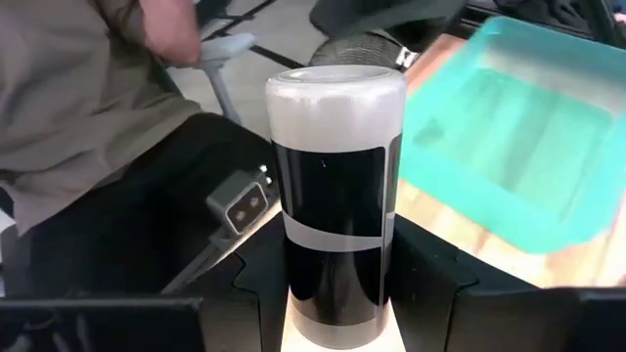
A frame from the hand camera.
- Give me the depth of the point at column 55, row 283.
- The camera is 19 in from the point at column 55, row 283.
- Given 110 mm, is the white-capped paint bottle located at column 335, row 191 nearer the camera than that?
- Yes.
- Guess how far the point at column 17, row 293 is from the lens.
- Roughly 21 in.
